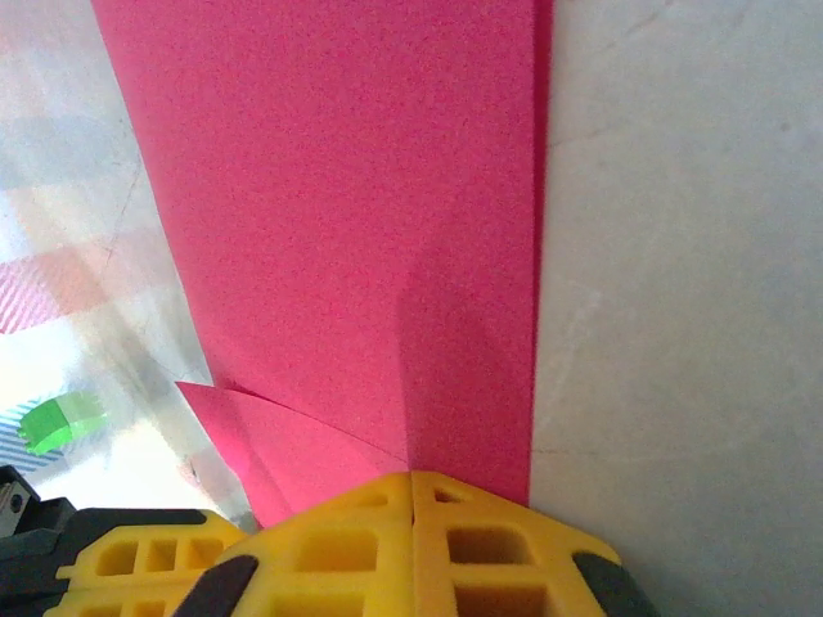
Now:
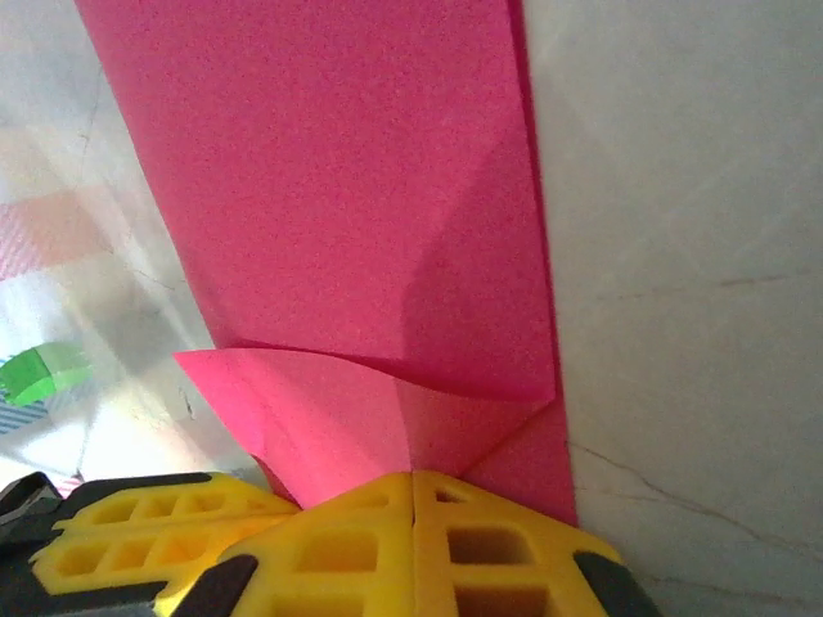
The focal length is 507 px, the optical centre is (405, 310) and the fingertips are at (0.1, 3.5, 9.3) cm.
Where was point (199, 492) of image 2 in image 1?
[197, 539]
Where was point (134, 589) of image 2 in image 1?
out of view
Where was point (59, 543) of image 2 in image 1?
[69, 601]
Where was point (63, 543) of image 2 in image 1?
[73, 601]
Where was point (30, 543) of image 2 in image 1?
[35, 595]
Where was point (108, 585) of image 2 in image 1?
out of view
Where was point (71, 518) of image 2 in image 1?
[73, 564]
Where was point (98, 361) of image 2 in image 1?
[112, 408]
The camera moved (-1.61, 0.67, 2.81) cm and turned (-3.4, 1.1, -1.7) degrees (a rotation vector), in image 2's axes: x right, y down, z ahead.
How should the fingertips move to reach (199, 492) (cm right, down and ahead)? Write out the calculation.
Same point in image 1: (197, 539)
Lens distortion: too large to triangulate
Depth by eye ≈ 14.6 cm
Right of the camera = (x − centre x) × depth ÷ focal length = (199 − 405) × 14.6 ÷ 507 = -5.9 cm
Down from the camera = (y − centre y) × depth ÷ focal length = (492 − 310) × 14.6 ÷ 507 = 5.2 cm
From the fingertips = (right, down, depth) − fingertips = (-5.9, 5.2, 14.6) − (0.1, 3.5, 9.3) = (-6.0, 1.7, 5.3) cm
Between the fingers? no
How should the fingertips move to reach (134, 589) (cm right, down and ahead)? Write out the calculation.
Same point in image 1: out of view, so can't triangulate
Depth by eye ≈ 11.1 cm
Right of the camera = (x − centre x) × depth ÷ focal length = (134 − 405) × 11.1 ÷ 507 = -5.9 cm
Down from the camera = (y − centre y) × depth ÷ focal length = (589 − 310) × 11.1 ÷ 507 = 6.1 cm
From the fingertips = (right, down, depth) − fingertips = (-5.9, 6.1, 11.1) − (0.1, 3.5, 9.3) = (-6.0, 2.6, 1.8) cm
Between the fingers? no
